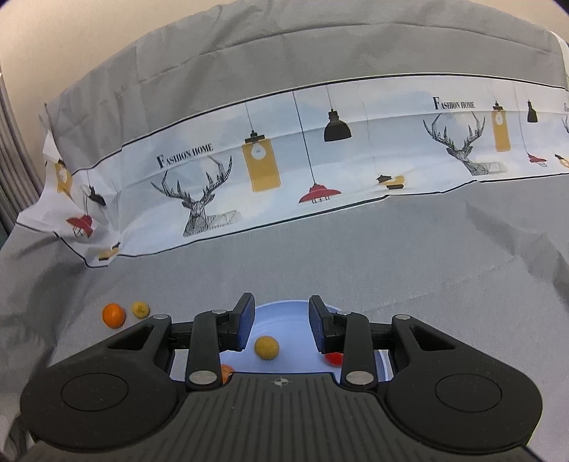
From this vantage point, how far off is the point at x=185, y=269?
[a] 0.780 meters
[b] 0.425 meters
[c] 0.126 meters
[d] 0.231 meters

[b]

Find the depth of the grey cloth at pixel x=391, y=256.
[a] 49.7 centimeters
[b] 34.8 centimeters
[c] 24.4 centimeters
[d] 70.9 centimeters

[b]

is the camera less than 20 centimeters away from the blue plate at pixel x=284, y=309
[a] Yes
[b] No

[b]

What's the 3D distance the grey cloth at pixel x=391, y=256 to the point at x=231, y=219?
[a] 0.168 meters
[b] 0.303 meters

[b]

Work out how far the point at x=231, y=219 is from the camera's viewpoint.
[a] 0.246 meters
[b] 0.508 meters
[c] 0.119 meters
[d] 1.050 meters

[b]

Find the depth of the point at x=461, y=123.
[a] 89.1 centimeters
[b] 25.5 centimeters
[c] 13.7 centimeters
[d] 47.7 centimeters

[d]

